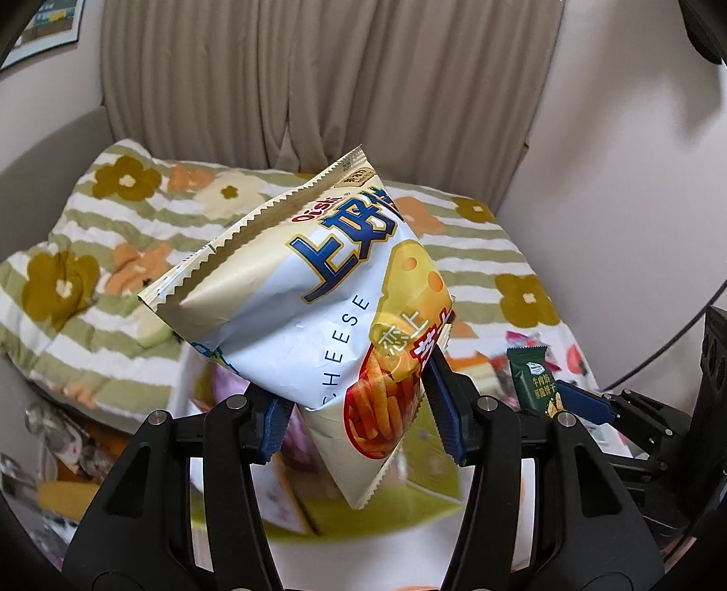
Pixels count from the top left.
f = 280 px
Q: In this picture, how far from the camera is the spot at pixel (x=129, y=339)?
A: 20.1 inches
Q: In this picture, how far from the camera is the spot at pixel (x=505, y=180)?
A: 51.8 inches
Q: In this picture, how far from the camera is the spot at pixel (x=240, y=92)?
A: 34.2 inches
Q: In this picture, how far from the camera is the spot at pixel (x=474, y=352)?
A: 26.5 inches
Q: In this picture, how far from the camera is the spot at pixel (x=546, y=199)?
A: 42.5 inches
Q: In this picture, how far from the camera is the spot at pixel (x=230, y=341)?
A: 2.8 inches
